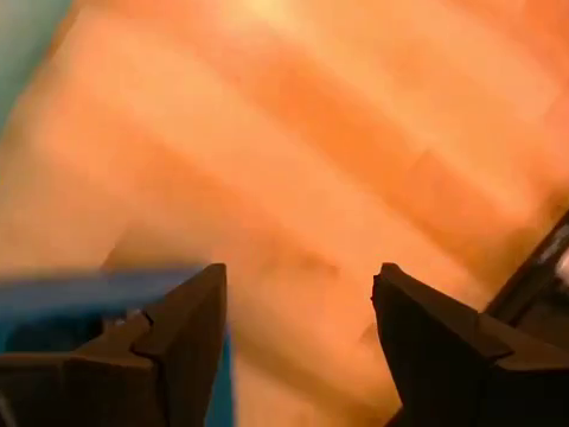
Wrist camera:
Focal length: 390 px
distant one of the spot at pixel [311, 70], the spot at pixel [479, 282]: spot at pixel [479, 282]
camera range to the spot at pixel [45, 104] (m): 0.196
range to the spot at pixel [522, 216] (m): 0.252
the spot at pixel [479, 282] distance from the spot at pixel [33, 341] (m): 0.275
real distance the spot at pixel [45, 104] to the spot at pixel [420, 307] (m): 0.207
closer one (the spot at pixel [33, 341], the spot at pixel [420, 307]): spot at pixel [420, 307]
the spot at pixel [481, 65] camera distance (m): 0.228
